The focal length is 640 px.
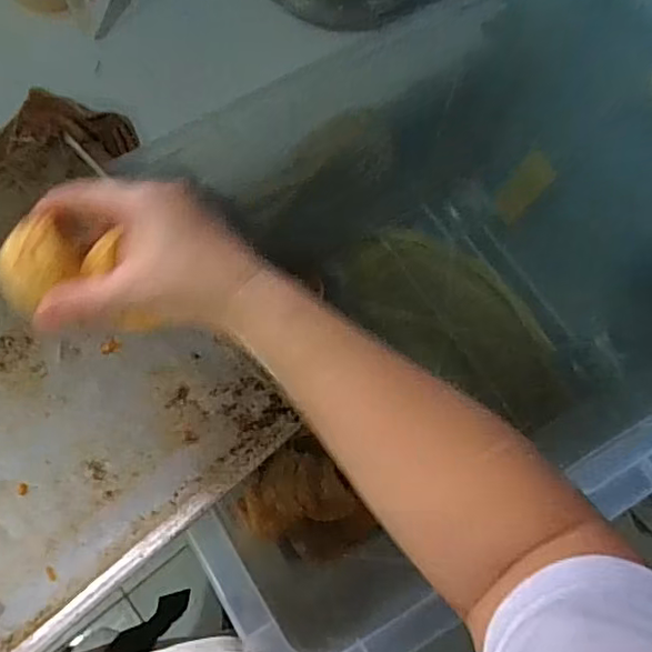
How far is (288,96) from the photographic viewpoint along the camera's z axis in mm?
580

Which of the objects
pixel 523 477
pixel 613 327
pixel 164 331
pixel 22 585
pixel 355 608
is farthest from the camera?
pixel 613 327

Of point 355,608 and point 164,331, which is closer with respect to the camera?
point 164,331

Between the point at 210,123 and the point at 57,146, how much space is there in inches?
5.35

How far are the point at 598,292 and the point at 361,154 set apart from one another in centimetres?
37.5

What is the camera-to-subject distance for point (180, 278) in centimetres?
36.7

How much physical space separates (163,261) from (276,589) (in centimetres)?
47.8

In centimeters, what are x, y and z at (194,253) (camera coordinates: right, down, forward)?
(-7.8, -4.2, 36.9)

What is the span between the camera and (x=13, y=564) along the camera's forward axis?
41.5 centimetres

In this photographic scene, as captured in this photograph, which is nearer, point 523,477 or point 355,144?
point 523,477

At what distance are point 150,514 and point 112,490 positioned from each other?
3.2 centimetres

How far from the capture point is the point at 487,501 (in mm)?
354

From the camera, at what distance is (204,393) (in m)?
0.485

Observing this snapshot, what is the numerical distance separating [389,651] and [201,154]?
0.426 metres

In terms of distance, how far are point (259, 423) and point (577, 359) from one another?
0.563 metres

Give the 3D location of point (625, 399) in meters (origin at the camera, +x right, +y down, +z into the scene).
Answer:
(0.382, 0.095, 0.913)

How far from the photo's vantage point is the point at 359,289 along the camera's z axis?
0.914 meters

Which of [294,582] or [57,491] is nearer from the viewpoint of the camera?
[57,491]

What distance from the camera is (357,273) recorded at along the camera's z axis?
90.7 centimetres

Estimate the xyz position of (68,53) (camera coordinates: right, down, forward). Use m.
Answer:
(-0.339, -0.358, 0.799)

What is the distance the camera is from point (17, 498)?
43.0 centimetres

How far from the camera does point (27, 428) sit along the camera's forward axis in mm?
448

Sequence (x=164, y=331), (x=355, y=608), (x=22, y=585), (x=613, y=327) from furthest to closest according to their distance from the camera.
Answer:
(x=613, y=327) → (x=355, y=608) → (x=164, y=331) → (x=22, y=585)
